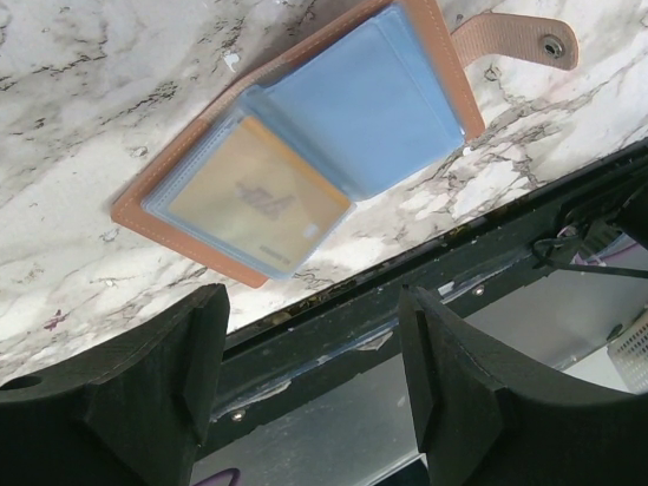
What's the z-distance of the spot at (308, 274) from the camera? 30.1 centimeters
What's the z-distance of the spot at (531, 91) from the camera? 27.8 centimeters
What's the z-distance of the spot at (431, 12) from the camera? 17.2 centimeters
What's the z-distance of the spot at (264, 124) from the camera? 19.5 centimeters
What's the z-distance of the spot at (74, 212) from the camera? 19.5 centimeters
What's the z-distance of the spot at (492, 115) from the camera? 27.7 centimeters
